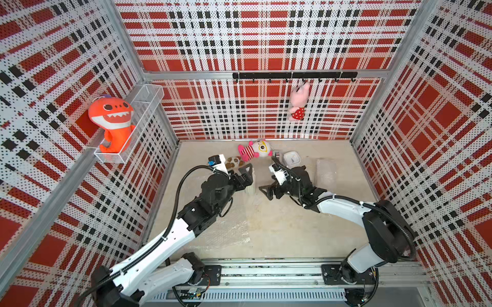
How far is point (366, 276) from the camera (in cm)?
73.9
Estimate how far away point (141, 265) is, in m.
0.418
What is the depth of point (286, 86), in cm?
99.5
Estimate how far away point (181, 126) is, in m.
1.187
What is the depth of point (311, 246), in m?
0.827
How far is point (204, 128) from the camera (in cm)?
122.0
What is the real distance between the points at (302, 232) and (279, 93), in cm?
72.0
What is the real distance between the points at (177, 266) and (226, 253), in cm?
25.4
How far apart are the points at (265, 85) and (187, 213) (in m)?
0.752
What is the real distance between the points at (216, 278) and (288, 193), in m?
0.443
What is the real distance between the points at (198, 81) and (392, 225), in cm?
98.3
